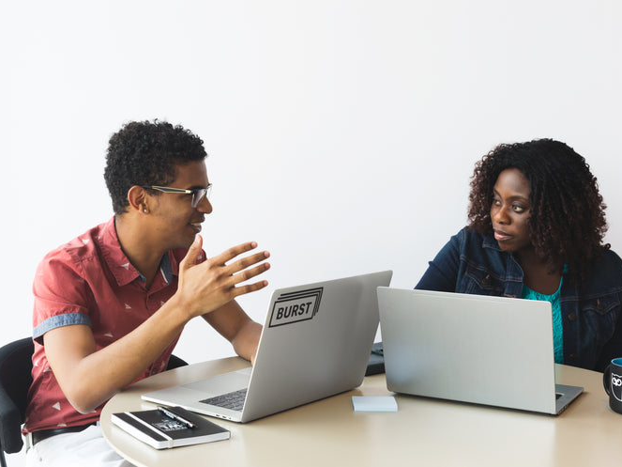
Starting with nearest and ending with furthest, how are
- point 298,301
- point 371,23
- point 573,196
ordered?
point 298,301 → point 573,196 → point 371,23

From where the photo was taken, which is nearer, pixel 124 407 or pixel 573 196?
pixel 124 407

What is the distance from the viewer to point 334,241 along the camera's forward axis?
2784 mm

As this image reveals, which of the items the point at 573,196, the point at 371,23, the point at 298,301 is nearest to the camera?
the point at 298,301

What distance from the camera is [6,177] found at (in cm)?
304

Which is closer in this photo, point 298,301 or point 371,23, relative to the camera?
point 298,301

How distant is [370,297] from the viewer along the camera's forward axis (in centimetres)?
157

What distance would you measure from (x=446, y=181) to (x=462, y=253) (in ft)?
1.44

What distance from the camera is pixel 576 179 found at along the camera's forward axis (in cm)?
223

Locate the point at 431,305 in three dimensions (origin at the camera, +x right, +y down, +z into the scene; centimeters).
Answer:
(26, 16, 145)

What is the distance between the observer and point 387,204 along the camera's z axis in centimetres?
269

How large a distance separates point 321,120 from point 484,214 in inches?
31.9

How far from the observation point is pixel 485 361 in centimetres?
143

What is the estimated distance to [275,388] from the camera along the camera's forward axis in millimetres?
1393

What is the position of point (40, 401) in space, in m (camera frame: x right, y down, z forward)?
(-0.72, 0.45, 1.80)

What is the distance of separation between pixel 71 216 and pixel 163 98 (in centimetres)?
68

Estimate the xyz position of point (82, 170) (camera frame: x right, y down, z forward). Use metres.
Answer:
(-1.03, -0.28, 3.03)

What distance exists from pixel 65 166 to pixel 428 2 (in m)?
1.72

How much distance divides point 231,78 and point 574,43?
4.48 feet

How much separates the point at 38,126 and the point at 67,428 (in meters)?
1.70

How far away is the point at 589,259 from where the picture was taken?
219cm

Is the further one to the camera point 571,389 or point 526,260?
point 526,260

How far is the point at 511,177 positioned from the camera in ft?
7.30
